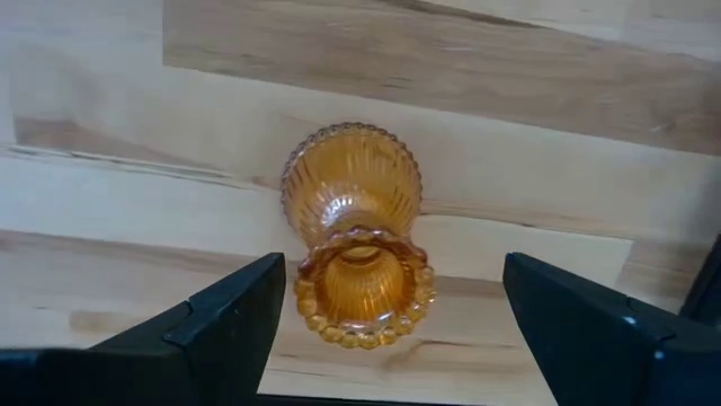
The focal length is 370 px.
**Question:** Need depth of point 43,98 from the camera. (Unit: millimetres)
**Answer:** approx. 161 millimetres

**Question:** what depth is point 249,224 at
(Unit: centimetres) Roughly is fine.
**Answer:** approx. 19 centimetres

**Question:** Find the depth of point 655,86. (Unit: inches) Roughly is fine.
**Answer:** approx. 7 inches

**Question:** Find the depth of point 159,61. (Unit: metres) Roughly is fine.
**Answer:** approx. 0.16 metres

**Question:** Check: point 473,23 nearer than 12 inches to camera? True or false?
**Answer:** true

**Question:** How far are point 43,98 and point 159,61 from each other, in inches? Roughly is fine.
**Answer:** approx. 2 inches

